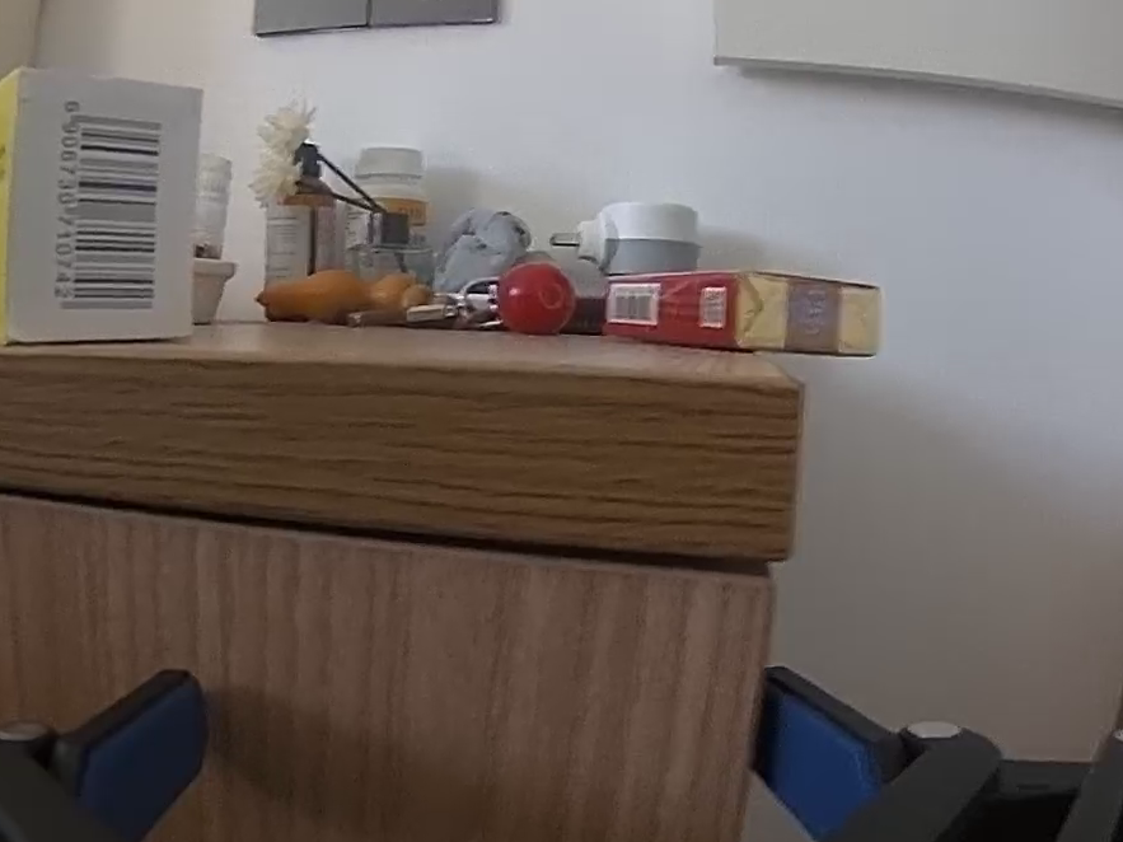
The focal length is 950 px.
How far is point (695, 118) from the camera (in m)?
0.550
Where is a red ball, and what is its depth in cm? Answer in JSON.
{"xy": [533, 296], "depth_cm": 36.1}
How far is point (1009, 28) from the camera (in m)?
0.472
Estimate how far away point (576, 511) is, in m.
0.129
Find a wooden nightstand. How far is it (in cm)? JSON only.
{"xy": [462, 589], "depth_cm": 13.8}
